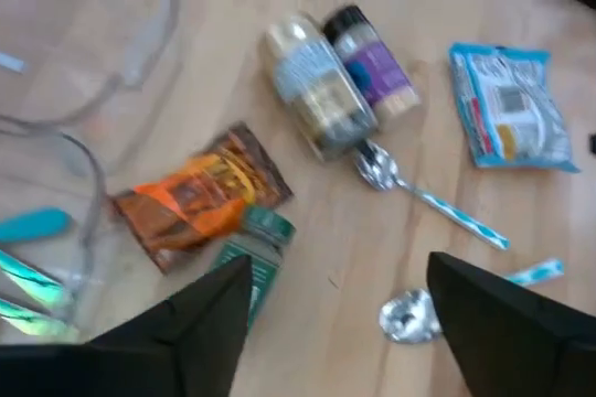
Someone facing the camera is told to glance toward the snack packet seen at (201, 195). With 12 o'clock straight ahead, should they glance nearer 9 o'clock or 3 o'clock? 3 o'clock
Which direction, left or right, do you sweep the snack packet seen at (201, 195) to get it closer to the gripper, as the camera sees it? right
